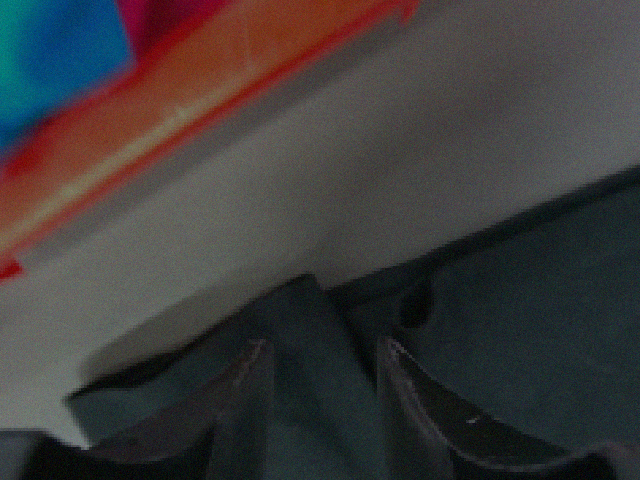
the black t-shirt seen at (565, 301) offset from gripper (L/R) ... 8.0 cm to the right.
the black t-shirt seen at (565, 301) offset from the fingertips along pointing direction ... 2.1 cm.
